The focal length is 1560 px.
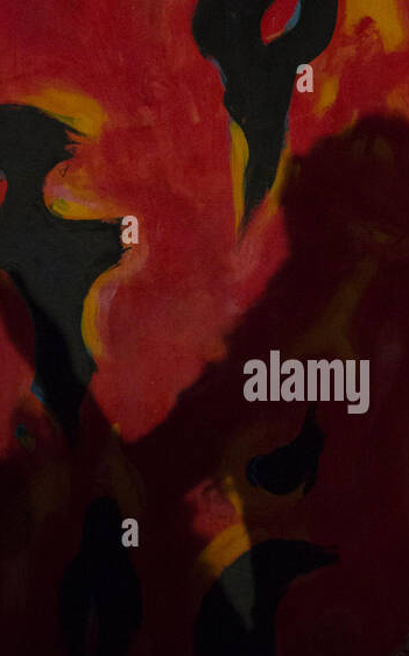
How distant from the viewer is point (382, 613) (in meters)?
4.26

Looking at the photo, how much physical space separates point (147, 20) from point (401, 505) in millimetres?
1535

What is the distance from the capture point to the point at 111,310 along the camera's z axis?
440 cm

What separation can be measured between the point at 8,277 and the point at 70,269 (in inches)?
6.8

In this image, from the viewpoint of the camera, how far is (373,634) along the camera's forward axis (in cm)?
426

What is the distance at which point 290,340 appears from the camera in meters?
4.36

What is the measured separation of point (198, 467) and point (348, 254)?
73 cm

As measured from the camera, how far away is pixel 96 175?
14.5 feet

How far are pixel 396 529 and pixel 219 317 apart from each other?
0.77 meters

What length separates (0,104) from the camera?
14.6 feet

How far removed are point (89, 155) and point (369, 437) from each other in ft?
3.66

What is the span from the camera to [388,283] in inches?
172

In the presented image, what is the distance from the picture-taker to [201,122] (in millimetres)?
4436

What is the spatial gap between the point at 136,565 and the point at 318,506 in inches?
20.9

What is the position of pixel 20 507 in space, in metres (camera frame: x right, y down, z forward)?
(-0.51, 0.50, 4.32)

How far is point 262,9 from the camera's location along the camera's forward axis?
4.45 meters

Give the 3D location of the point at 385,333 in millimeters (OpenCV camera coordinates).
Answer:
(506, 16, 4353)

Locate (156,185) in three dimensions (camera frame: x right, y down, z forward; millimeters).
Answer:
(-133, -397, 4424)
